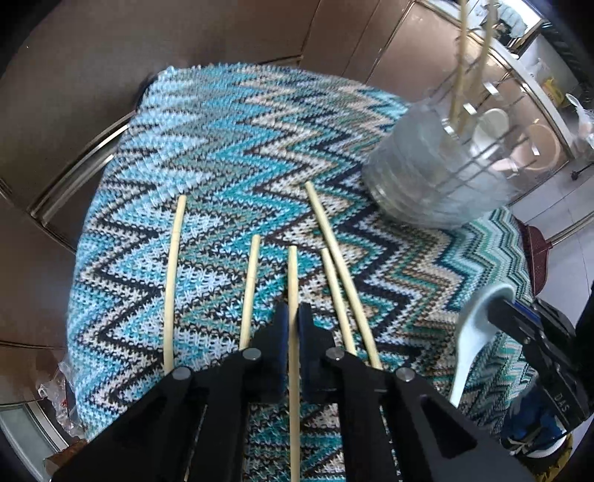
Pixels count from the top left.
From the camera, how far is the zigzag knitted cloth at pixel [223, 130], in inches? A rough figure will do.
The zigzag knitted cloth at pixel [223, 130] sits about 7 inches away.
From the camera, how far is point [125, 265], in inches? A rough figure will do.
Point [125, 265] sits about 5 inches away.
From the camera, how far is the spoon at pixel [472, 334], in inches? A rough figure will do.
The spoon at pixel [472, 334] sits about 4 inches away.
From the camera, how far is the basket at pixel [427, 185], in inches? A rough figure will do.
The basket at pixel [427, 185] sits about 5 inches away.
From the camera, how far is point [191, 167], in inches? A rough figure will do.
Point [191, 167] sits about 6 inches away.
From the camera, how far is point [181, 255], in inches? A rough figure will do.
Point [181, 255] sits about 5 inches away.
